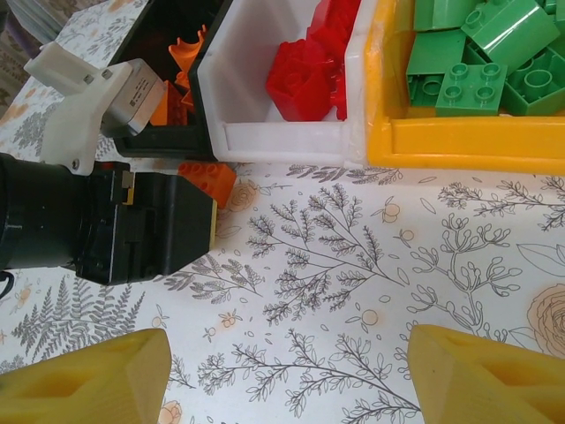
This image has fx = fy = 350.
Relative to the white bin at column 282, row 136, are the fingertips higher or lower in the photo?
lower
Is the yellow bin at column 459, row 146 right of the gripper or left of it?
right
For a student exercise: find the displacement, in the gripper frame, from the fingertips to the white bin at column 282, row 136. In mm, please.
left: 1 millimetre, up: 19 millimetres, forward: 164 millimetres
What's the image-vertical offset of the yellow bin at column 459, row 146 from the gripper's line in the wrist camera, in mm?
up: 26 millimetres
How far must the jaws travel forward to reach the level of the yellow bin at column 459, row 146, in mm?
about 111 millimetres
